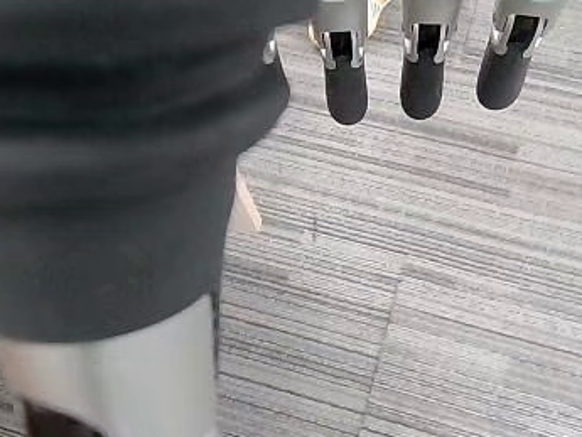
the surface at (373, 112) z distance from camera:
25.5 in
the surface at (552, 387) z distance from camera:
19.6 in
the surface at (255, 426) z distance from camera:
19.8 in
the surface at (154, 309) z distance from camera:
2.5 in
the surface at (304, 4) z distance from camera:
2.6 in
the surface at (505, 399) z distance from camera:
19.6 in
